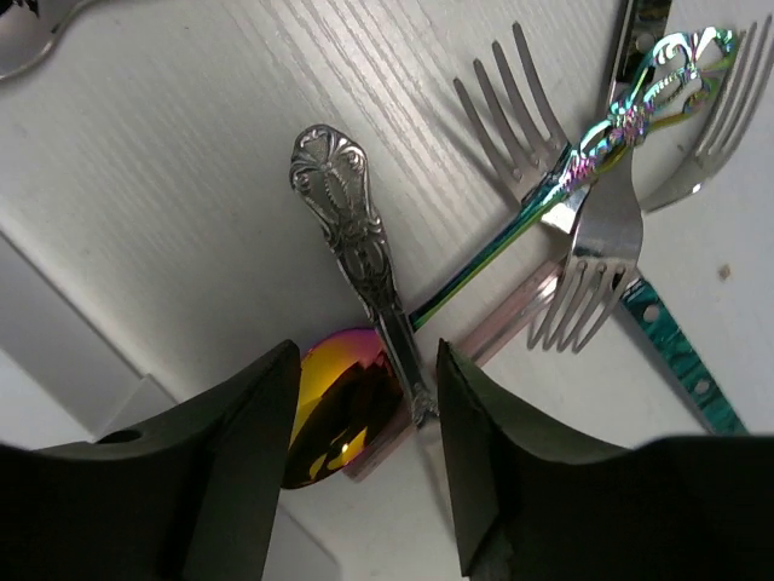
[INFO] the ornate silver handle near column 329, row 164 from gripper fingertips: 0.062 m
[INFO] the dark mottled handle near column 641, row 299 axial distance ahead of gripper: 0.027 m
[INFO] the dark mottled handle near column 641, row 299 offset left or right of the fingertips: 0.098 m to the right
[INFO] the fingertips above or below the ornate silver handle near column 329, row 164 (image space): below
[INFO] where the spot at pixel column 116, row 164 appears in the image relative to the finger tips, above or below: above
